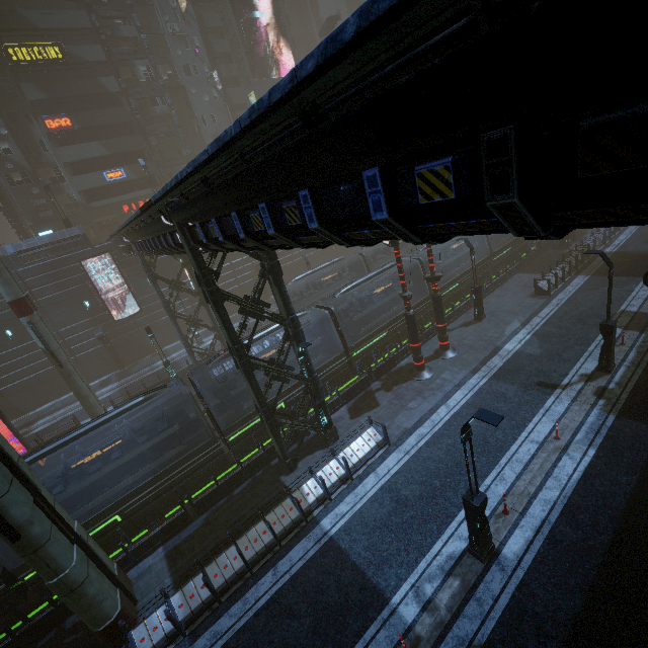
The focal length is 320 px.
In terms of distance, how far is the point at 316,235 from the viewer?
538cm

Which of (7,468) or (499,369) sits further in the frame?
(499,369)

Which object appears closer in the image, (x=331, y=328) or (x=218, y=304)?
(x=218, y=304)

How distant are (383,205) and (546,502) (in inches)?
473

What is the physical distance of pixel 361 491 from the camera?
12.9m

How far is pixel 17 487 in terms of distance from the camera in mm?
8570

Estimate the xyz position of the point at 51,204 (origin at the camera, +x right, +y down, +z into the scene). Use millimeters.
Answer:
(-31029, -13644, 36844)

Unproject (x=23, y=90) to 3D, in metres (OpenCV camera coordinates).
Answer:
(-30.69, -23.86, 33.12)

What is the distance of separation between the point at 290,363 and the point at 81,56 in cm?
4260

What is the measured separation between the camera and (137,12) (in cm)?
3988

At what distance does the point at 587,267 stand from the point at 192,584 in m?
30.8

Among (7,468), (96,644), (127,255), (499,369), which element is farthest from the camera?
(127,255)

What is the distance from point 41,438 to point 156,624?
1977 cm

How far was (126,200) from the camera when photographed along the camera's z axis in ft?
136

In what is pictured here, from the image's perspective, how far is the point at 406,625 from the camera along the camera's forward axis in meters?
8.82

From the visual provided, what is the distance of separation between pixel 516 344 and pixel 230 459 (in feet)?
56.3

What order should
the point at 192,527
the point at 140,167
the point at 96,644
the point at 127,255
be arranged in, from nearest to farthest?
1. the point at 96,644
2. the point at 192,527
3. the point at 127,255
4. the point at 140,167

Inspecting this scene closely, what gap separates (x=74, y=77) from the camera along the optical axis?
3547cm

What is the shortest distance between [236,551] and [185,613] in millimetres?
2086

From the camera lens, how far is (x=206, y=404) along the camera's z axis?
50.9ft

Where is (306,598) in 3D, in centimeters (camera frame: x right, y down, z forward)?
(-55, 852, 1004)

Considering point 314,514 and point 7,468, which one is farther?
point 314,514

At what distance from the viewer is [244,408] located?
53.3 feet
